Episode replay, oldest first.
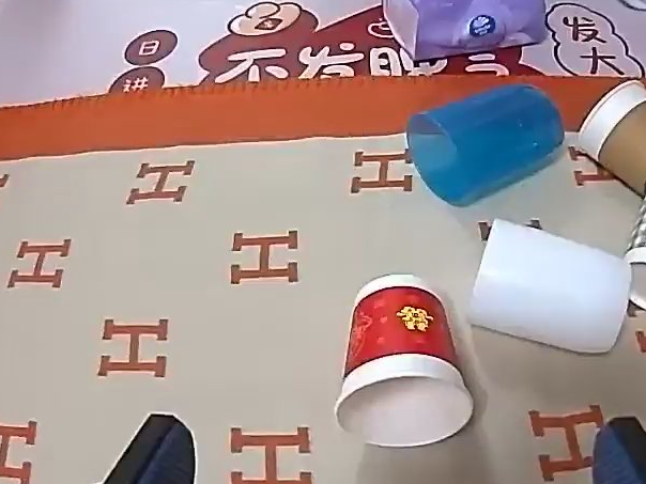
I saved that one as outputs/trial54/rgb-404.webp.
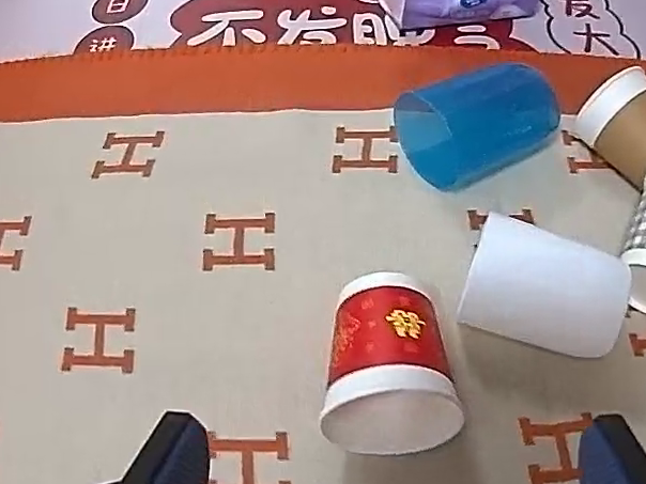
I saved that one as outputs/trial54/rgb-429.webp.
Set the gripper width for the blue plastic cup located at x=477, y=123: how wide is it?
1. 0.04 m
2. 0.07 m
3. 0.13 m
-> 2
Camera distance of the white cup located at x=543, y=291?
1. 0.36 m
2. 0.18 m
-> 1
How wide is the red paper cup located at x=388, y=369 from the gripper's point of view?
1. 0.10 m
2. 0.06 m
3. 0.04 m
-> 2
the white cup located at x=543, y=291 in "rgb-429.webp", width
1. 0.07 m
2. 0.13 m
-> 1
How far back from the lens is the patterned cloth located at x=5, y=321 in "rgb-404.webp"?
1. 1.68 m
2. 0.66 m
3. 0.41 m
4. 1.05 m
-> 3
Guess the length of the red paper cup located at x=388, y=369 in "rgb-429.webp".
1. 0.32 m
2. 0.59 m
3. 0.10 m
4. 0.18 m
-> 3
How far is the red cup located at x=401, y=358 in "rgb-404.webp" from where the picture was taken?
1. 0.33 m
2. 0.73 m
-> 1
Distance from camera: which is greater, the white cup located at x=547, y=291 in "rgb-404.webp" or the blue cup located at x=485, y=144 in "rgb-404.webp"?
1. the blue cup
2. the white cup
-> 1
